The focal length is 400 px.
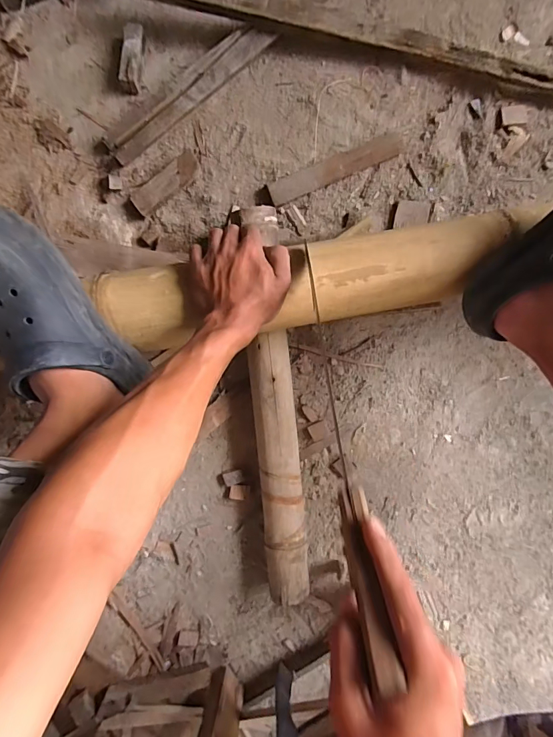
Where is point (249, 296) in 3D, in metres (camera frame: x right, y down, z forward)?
(-0.028, -0.075, 0.419)

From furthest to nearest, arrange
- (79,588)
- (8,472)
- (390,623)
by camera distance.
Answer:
(8,472) > (390,623) > (79,588)

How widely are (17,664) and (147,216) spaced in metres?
0.540

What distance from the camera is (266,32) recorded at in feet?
1.773

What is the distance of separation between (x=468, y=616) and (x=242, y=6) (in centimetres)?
95.4

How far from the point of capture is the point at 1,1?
55.0 cm

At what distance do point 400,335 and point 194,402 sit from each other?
0.401 meters

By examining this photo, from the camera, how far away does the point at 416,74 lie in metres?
0.577

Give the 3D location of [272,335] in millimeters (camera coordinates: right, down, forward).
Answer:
(-6, -45, 555)

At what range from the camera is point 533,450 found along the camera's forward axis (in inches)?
25.35

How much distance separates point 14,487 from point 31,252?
20.9 centimetres

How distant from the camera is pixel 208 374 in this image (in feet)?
1.178

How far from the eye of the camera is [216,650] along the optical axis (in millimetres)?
651

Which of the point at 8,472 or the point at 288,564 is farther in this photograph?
the point at 288,564

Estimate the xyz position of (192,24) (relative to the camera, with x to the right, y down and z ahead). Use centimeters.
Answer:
(-11.8, -48.8, 57.1)

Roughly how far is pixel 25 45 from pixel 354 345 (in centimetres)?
63.0

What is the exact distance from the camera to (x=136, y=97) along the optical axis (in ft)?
1.852

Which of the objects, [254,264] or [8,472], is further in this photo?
[254,264]

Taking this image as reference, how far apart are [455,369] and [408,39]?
0.466 meters

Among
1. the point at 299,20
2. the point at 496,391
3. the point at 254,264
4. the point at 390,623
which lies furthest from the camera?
the point at 496,391

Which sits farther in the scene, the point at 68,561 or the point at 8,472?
the point at 8,472

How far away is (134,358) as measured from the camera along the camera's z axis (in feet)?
1.558

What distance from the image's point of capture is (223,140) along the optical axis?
573 mm
